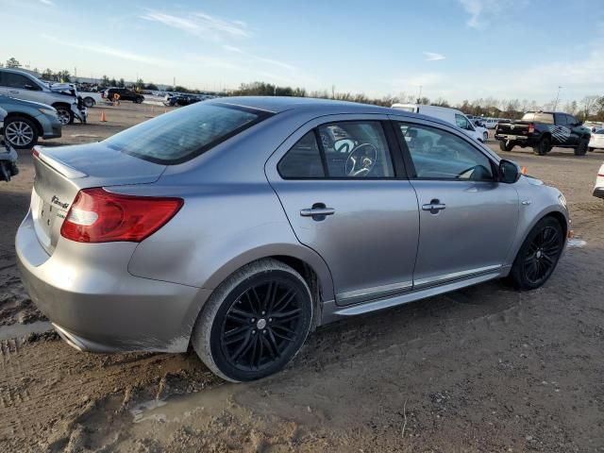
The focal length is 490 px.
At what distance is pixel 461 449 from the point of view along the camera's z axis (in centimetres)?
252

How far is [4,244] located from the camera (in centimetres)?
481

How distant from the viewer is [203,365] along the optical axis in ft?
10.2

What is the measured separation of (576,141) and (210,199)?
2568 centimetres

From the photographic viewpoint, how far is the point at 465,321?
158 inches

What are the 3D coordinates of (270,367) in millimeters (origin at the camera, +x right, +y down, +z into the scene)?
(-192, 856, 2982)

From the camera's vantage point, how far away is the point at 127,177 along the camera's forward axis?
250 cm

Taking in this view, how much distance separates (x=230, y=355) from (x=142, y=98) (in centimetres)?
6504

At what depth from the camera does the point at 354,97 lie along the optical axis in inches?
2579

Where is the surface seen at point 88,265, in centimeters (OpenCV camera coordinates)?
(-103, 19, 237)

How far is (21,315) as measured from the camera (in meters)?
3.52

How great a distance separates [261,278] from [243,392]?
0.68m

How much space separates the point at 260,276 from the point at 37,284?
3.83 feet

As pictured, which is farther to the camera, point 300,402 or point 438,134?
point 438,134

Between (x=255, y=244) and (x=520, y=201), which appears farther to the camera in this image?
(x=520, y=201)

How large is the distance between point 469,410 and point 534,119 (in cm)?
2317

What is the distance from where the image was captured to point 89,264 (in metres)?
2.36

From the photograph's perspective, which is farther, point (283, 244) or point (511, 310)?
point (511, 310)

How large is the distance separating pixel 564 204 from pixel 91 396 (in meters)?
4.45

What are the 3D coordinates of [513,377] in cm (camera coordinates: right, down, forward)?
(140, 99, 324)

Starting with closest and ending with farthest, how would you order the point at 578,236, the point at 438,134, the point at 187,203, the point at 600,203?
the point at 187,203, the point at 438,134, the point at 578,236, the point at 600,203

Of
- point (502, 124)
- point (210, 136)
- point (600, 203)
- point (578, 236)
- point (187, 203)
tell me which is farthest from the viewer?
point (502, 124)

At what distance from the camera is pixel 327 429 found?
2590 millimetres
